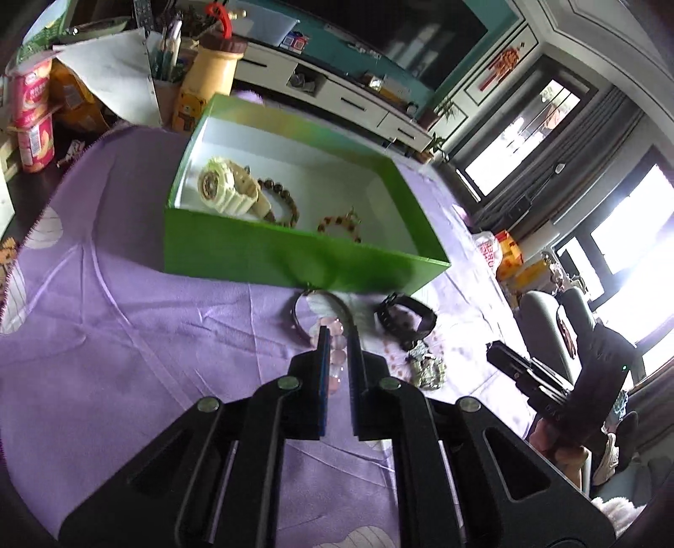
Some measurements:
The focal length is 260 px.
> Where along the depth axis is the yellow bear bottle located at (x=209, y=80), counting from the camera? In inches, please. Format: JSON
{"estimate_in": 8.6}
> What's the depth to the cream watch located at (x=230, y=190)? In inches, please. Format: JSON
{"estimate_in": 8.2}
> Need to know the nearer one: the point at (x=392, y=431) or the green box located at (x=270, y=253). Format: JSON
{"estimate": "point at (x=392, y=431)"}
